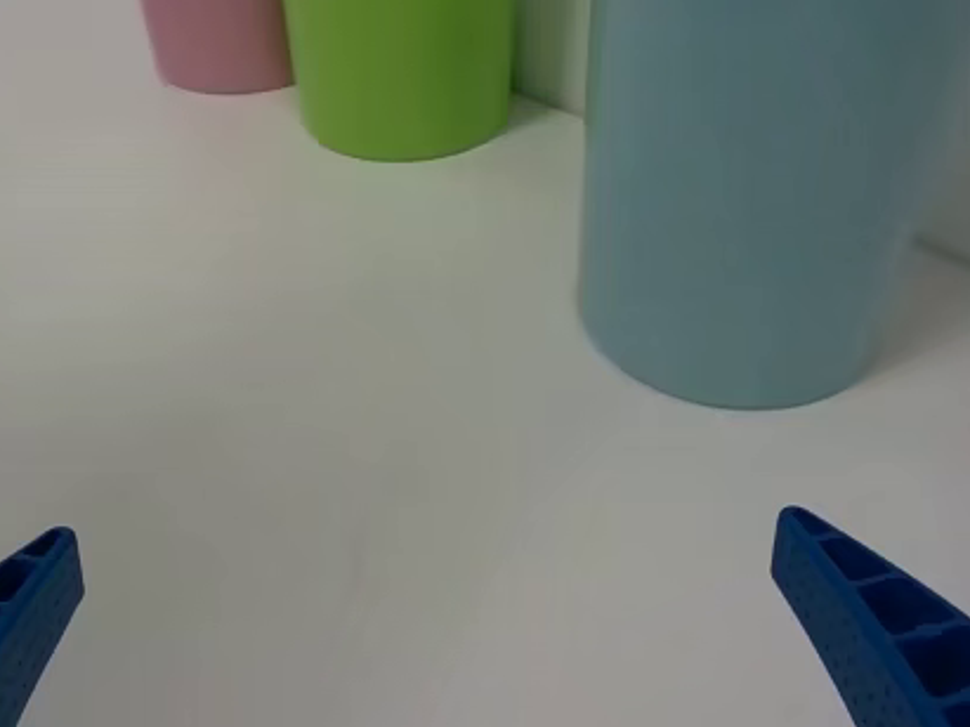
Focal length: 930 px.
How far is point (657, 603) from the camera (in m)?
0.346
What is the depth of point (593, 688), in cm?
32.0
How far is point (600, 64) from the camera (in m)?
0.386
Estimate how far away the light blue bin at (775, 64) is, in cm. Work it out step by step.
Actual size ~ 13.7 cm
Edges: (589, 102), (948, 118)
Apparent size = sqrt((948 - 589)**2 + (118 - 102)**2) = 359 px
Depth = focal length * actual size / apparent size = 930 * 13.7 / 359 = 35.5 cm
